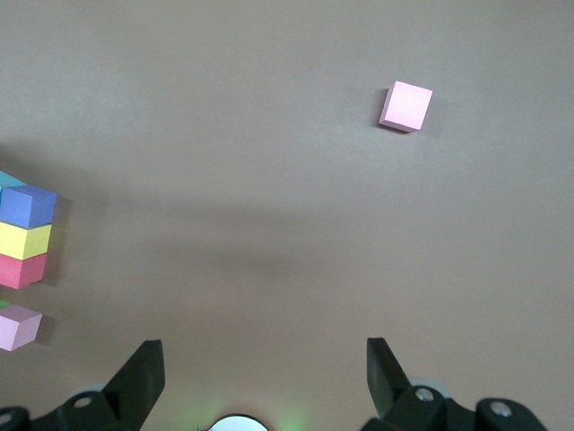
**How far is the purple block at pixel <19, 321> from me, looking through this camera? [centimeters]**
67.9 centimeters

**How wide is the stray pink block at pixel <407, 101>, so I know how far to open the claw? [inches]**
2.5 inches

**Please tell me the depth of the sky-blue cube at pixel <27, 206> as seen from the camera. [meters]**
0.630 meters

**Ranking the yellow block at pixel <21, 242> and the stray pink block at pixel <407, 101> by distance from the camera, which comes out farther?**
The yellow block

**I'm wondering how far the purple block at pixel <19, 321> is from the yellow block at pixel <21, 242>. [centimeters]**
16.4 centimeters

